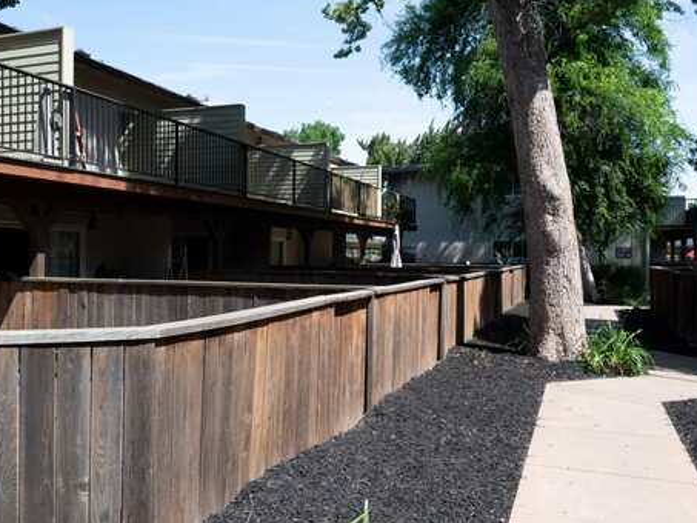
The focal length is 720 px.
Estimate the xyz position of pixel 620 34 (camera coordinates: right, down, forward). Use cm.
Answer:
(806, -674, 2174)

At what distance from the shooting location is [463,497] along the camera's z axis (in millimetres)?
4400

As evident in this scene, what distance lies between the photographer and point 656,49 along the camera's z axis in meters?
21.9

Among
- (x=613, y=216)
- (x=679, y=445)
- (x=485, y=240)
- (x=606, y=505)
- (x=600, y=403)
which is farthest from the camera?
(x=485, y=240)

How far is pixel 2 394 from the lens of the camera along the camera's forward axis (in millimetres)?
2604

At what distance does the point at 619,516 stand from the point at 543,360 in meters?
5.72

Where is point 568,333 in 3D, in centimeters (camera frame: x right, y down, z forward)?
(302, 99, 1008)

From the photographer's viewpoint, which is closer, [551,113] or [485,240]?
[551,113]

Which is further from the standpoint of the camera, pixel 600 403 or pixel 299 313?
pixel 600 403

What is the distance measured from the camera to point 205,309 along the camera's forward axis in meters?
7.77

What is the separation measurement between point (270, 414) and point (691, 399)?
545cm

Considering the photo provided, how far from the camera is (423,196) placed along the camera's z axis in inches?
1398

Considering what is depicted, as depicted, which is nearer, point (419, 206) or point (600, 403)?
point (600, 403)

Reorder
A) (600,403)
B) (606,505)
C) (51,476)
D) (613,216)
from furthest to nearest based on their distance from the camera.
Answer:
(613,216), (600,403), (606,505), (51,476)

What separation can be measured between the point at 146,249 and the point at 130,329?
1269cm

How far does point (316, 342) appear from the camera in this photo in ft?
16.1

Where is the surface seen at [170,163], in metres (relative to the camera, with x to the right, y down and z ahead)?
(-3.49, -1.91, 13.80)

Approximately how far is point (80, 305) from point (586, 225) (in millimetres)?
16496

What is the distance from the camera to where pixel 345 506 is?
13.2 ft

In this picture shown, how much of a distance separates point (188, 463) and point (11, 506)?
2.81 feet

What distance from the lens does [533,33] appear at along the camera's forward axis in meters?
10.0

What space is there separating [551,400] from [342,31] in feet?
36.6

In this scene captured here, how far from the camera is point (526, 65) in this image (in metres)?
9.93
